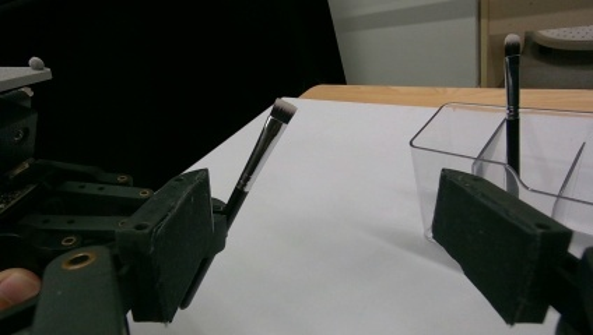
Prompt: From where the camera is, is the spot at pixel (203,285) the more distant one compared to the spot at pixel (302,175)? Return JSON.
Response: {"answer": false}

Prompt: How far off is the spot at pixel (132,250) from whoever took this picture in millimeters? Roughly is fine. Return JSON.
Response: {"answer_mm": 64}

Prompt: Find the distance between the spot at pixel (262,286) and the camera. Give it in millimeters. Roughly is fine. Return JSON.
Response: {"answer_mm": 280}

Prompt: how far away is the spot at pixel (262,286) from the spot at pixel (458,217)
Give it in millimeters. Roughly is fine. Return JSON.
Response: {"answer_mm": 229}

